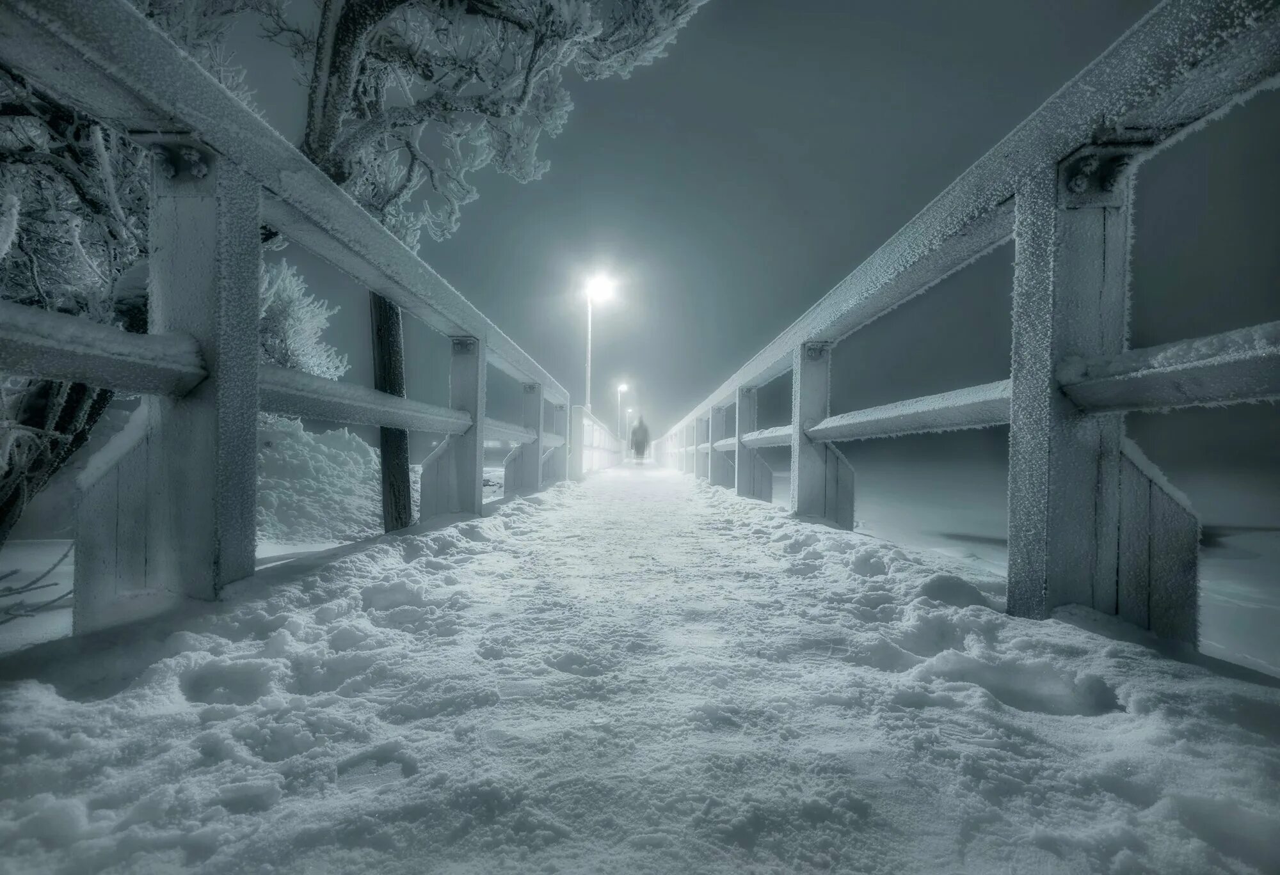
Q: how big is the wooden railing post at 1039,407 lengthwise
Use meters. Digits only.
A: 1.09
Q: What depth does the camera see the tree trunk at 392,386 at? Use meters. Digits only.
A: 3.70
